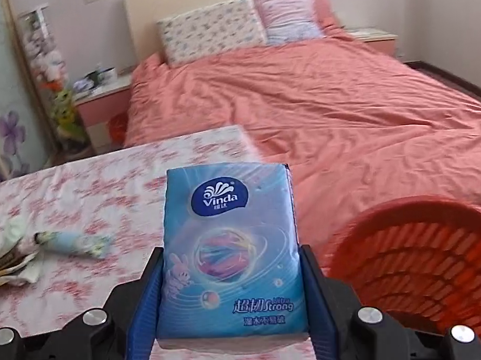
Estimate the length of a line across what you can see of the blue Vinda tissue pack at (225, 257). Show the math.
Real span ≈ 4.5 cm
Opposite edges: (164, 257), (298, 257)
Span in the image = 298 - 164 = 134 px
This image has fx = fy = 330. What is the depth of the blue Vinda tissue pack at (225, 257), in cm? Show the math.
Distance = focal length * real span / span in the image = 330 * 4.5 / 134 = 11.1 cm
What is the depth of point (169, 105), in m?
1.475
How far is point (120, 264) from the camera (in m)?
0.346
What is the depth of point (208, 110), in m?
1.321
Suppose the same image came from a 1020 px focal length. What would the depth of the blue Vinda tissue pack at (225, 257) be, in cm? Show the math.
Distance = focal length * real span / span in the image = 1020 * 4.5 / 134 = 34.3 cm
